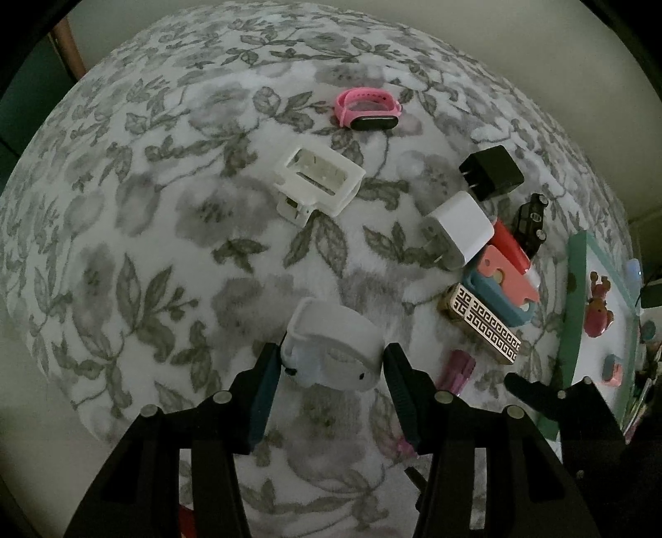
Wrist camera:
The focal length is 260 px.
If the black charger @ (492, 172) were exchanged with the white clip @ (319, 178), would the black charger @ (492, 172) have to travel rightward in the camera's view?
no
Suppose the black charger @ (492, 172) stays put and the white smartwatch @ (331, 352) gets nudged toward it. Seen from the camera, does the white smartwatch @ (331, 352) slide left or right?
right
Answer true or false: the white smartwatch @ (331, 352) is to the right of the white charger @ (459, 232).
false
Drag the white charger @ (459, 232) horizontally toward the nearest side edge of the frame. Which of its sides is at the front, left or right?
right
